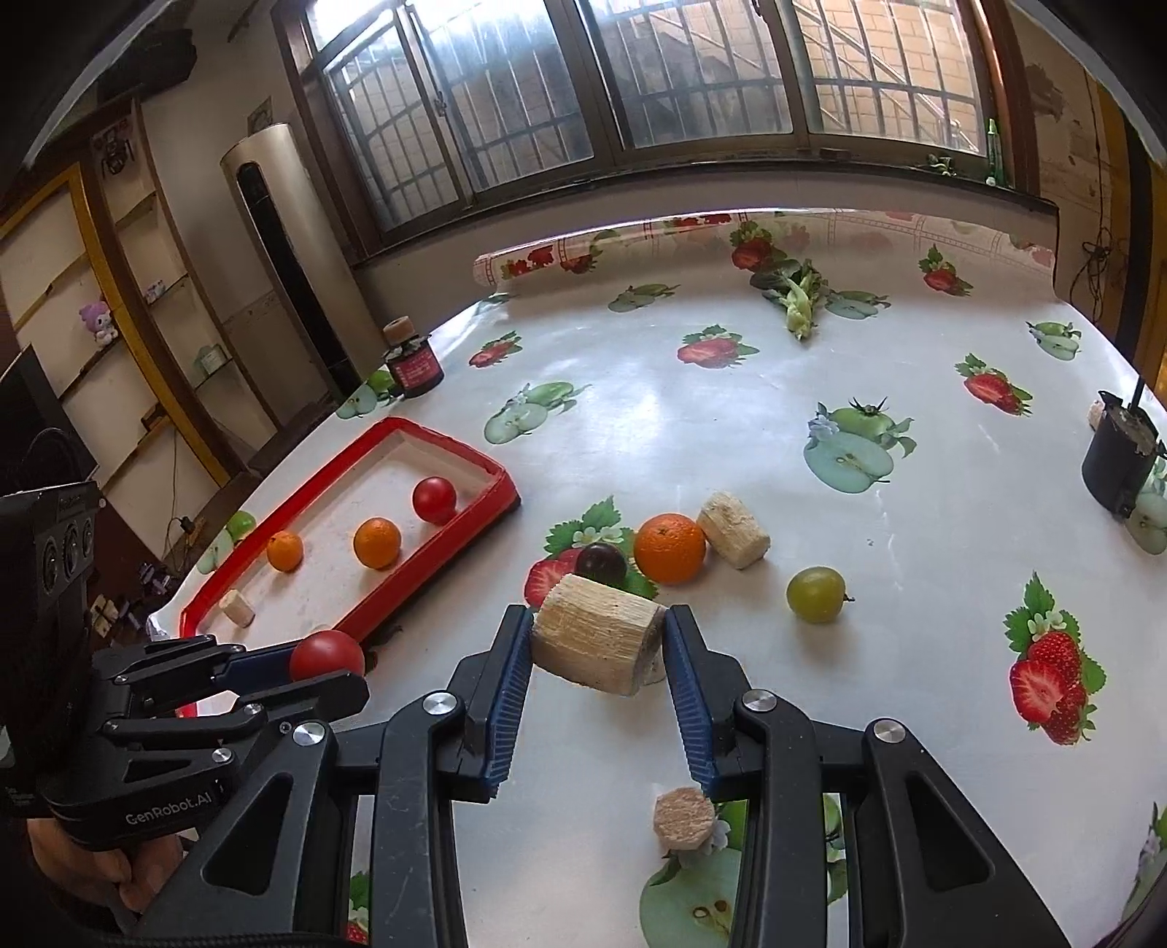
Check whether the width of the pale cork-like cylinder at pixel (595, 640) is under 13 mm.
No
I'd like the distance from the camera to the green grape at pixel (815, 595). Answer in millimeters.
179 mm
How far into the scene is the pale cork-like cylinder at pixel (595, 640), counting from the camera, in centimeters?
11.0 cm
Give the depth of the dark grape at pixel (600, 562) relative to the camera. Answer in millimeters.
223 mm
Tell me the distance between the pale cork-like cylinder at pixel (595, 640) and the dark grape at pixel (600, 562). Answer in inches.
4.4 in
